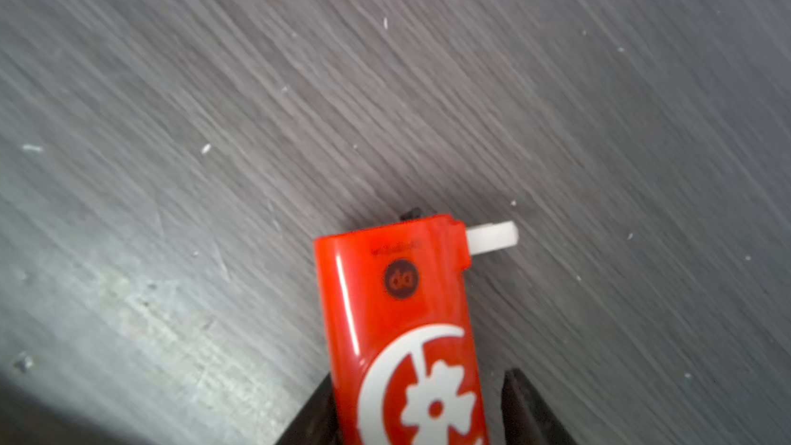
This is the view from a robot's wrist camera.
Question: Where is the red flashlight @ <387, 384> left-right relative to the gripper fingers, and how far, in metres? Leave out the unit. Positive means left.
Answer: 0.009

